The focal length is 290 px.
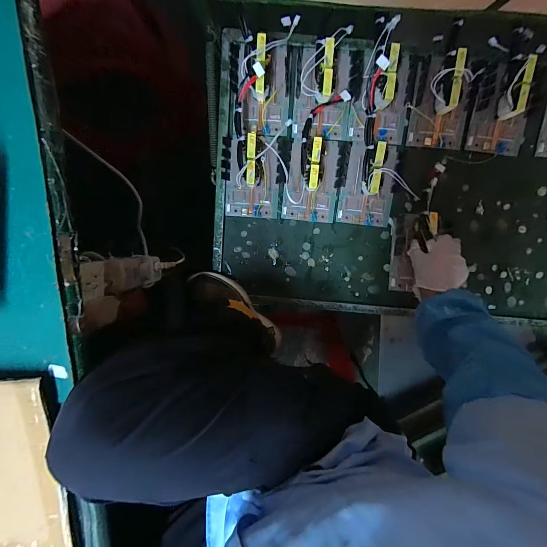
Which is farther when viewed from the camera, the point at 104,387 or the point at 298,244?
the point at 298,244

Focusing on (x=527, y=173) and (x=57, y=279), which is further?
(x=527, y=173)

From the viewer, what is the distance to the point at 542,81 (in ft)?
1.845

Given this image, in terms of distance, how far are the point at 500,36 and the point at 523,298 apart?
1.728 feet

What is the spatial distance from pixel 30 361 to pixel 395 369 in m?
0.997

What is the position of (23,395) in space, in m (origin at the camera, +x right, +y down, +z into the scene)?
(-0.236, 0.115, 0.269)

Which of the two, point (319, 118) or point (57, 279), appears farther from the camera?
point (319, 118)

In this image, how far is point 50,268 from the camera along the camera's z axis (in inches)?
10.56

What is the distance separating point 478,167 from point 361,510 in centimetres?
66.6

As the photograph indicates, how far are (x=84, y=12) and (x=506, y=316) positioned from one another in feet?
3.343

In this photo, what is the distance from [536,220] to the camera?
0.610 meters

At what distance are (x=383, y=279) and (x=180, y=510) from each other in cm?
56.1

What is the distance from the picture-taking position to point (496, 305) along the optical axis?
0.634 metres

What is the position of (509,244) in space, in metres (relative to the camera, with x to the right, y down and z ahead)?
(0.512, -0.063, 0.619)

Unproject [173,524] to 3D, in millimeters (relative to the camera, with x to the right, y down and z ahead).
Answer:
(-157, 393, 448)

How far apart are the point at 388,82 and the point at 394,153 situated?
0.429 ft

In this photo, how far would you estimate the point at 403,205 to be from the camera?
24.07 inches

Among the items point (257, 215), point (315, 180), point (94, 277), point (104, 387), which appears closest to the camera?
point (104, 387)

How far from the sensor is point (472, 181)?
59.9 cm

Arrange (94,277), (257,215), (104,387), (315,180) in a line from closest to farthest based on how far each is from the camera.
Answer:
(104,387) → (94,277) → (315,180) → (257,215)

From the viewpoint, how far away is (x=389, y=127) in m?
0.584

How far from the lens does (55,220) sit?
0.874ft

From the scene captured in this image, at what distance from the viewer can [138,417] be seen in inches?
9.85
